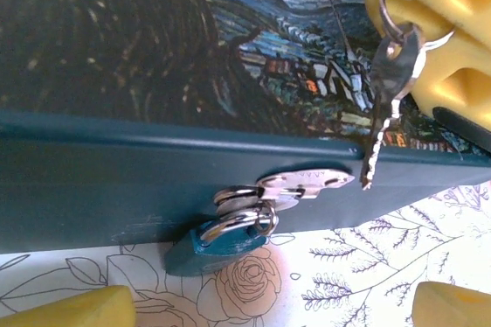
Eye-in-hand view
In this photo, which way must the hasp at [290, 183] travel vertically to reach the padlock at [222, 246]: up or down? Format: JSON Answer: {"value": "down"}
Assuming the hasp at [290, 183] stays put, should the key at [376, 130] be carried down or up in the picture to reach it? Format: JSON Answer: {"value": "down"}
Which way — left or right — should the gripper slide to avoid the padlock at [222, 246]? Format: JSON Answer: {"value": "right"}
Toward the key at [376, 130]: must the padlock at [222, 246] shift left or right in the frame? Format: JSON Answer: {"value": "right"}
I need the key at [376, 130] at the hasp at [290, 183]. Do I move it left or right in the picture? Format: JSON Answer: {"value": "left"}
